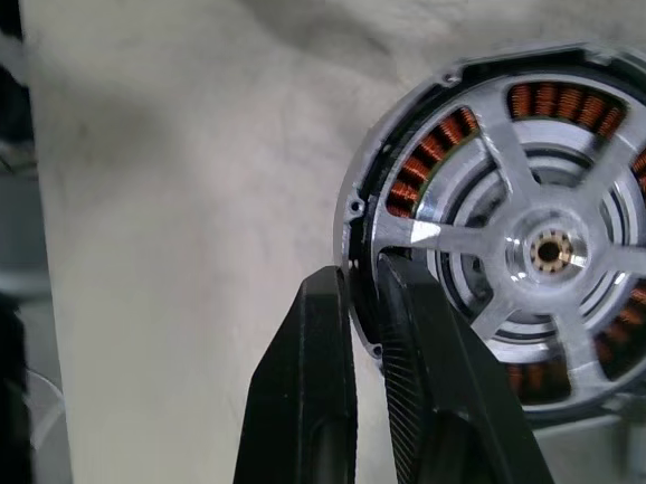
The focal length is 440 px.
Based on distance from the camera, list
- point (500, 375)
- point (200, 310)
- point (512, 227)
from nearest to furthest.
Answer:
point (500, 375), point (512, 227), point (200, 310)

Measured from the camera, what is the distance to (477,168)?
9.6cm

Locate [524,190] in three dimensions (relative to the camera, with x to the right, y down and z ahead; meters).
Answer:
(0.042, -0.011, 0.092)

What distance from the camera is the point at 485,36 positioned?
15.0 centimetres

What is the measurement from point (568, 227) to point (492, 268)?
0.018 metres

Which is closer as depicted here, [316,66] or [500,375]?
[500,375]

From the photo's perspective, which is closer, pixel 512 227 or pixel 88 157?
pixel 512 227

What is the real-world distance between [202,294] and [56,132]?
0.281 feet

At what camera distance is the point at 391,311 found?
8.0cm

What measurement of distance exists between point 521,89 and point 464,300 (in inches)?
1.91

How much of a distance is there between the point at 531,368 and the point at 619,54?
0.072 metres

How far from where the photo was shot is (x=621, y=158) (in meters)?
0.094

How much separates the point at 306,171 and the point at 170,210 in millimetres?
52

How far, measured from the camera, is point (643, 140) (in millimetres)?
95

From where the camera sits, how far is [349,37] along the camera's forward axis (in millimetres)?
157

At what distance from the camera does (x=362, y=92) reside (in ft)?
0.507

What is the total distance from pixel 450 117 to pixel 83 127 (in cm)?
13.8

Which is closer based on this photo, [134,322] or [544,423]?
[544,423]

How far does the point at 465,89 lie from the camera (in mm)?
96

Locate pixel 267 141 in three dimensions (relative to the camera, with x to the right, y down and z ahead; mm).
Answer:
(-20, -36, 157)

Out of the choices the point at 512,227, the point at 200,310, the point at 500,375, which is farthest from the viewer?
the point at 200,310

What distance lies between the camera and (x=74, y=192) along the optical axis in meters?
0.164

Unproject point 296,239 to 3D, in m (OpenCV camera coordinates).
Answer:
(-0.009, -0.001, 0.153)
